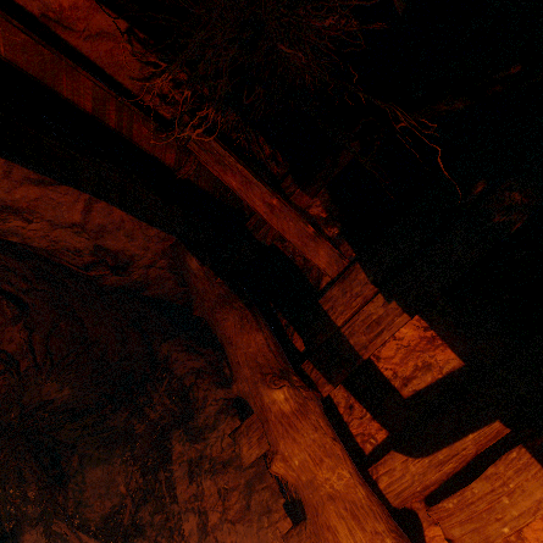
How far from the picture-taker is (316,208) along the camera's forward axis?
2.78m

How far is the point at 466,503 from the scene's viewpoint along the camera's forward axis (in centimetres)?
177

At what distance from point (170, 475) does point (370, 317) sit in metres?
2.25

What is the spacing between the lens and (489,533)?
169 cm

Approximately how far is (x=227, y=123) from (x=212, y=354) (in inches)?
86.7

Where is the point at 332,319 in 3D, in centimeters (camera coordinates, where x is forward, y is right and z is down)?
(245, 39, 31)

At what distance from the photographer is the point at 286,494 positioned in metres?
2.63

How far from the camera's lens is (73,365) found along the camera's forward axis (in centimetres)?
331

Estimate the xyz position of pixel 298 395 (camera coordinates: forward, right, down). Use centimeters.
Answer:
(215, 15, 70)

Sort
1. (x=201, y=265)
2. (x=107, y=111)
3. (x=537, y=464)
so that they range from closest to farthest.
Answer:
1. (x=537, y=464)
2. (x=107, y=111)
3. (x=201, y=265)

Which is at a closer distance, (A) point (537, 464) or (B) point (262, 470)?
(A) point (537, 464)

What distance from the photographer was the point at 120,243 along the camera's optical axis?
289 centimetres

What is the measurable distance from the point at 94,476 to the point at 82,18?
3386 mm

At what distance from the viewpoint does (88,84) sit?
198 cm

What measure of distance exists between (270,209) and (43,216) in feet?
4.85

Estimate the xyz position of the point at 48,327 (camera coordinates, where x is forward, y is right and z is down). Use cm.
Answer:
(309, -176, 45)

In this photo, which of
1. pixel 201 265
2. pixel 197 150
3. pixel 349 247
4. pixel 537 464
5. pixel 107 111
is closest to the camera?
pixel 537 464

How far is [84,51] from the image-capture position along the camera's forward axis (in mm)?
2120

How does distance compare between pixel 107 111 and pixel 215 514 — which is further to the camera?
pixel 215 514

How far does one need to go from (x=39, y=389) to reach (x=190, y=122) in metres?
2.52

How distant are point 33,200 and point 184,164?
97 centimetres

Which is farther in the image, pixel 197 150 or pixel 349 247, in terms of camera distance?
pixel 349 247

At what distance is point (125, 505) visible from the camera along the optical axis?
3298mm
